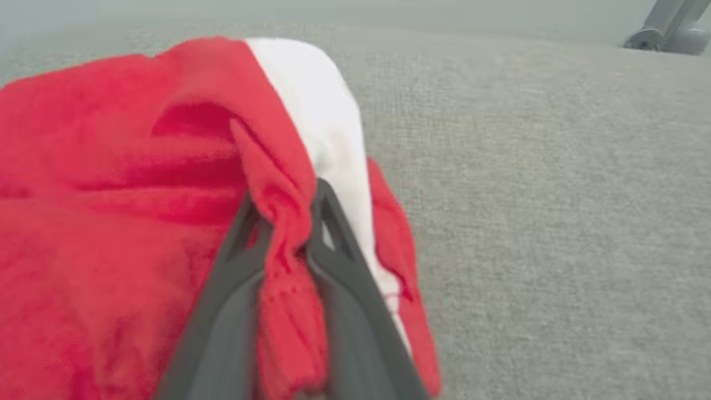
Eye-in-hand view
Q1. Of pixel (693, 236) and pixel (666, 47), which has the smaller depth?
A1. pixel (693, 236)

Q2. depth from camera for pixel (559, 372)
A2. 13.9 cm

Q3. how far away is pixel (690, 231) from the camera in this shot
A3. 17.8 cm

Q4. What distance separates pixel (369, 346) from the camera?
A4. 7.2 cm

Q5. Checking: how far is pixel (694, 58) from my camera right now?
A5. 27.6 cm

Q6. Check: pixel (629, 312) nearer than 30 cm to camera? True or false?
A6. true

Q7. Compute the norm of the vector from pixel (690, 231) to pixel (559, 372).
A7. 8.1 cm

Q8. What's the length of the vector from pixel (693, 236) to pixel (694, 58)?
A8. 15.2 cm

